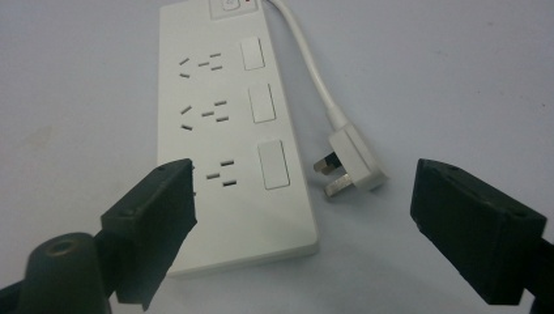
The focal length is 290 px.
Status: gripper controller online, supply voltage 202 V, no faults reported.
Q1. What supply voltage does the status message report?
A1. 202 V

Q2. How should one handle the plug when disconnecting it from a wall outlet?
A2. Grip the plug body, not the cable.

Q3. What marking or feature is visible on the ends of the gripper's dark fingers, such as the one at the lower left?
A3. A round, circular feature is visible on the dark part at the lower left.

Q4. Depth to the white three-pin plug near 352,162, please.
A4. Around 15 centimetres.

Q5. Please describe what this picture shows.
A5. A white power strip with its cable and plug lies on a pale surface, with dark gripper fingers visible at the left and right edges.

